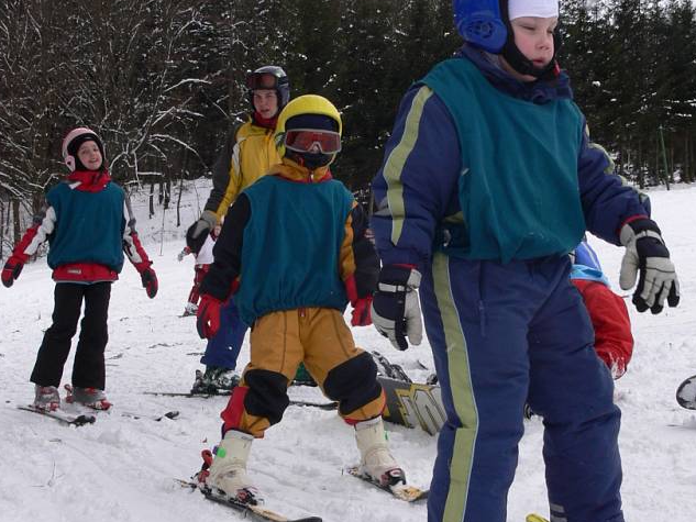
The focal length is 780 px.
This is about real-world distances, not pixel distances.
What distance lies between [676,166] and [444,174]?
44677 mm

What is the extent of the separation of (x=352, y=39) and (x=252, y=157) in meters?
23.7

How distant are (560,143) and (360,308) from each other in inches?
54.2

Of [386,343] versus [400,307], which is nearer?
[400,307]

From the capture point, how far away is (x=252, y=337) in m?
3.49

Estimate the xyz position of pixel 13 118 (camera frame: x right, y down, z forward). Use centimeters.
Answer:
(-1046, -447, 2465)

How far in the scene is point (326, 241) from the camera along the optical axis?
11.7ft

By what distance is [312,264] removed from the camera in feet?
11.5

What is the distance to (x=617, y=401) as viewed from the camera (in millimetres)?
4648

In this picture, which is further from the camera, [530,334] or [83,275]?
[83,275]

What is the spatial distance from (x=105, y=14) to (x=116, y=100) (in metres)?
3.01

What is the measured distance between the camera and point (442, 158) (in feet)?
7.44

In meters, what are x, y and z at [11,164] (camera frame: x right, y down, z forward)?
(-10.79, -3.10, 25.23)

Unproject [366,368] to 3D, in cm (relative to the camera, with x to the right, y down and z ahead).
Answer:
(9, 49, 353)

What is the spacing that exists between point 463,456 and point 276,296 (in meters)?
1.43

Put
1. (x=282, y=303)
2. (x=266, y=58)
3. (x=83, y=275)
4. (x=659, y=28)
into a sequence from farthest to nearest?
(x=659, y=28)
(x=266, y=58)
(x=83, y=275)
(x=282, y=303)

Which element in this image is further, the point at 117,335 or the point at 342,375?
the point at 117,335

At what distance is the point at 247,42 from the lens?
29.9 meters

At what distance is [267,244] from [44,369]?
2452 millimetres

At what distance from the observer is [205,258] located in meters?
9.17

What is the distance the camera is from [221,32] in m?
30.2

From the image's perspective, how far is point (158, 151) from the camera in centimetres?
2643

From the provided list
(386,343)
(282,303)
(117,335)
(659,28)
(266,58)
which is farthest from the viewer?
(659,28)
